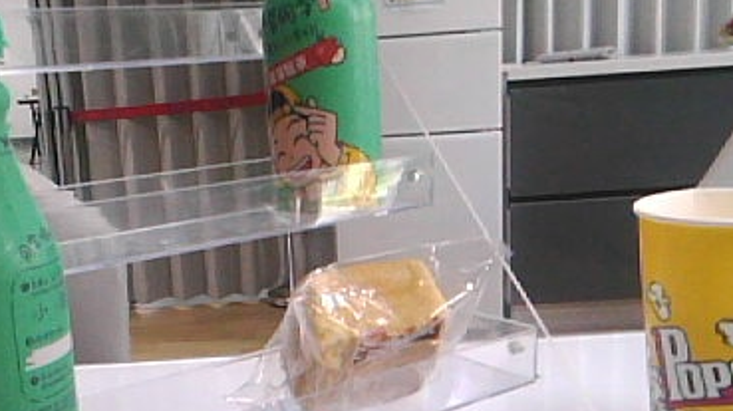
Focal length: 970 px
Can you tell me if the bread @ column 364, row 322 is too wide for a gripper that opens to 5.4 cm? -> Yes.
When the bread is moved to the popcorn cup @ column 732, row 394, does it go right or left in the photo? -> Right.
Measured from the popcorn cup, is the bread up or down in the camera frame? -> Up.
